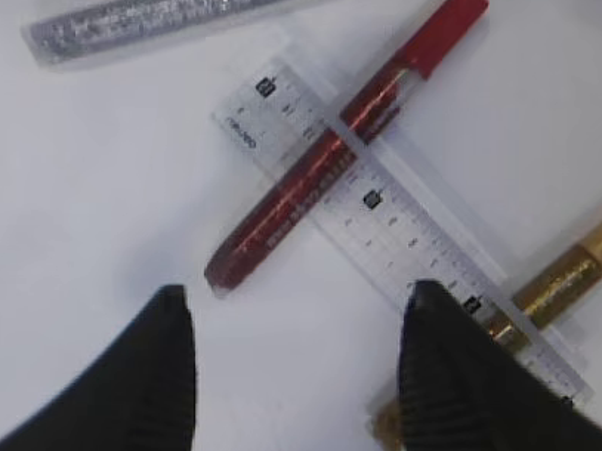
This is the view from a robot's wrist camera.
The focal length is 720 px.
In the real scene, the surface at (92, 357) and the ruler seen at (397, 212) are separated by 11 cm, point to point.
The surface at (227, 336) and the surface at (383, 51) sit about 11 cm from each other.
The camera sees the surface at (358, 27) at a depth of 23 cm.
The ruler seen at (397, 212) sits 25 cm from the camera.
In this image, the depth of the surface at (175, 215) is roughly 24 cm.
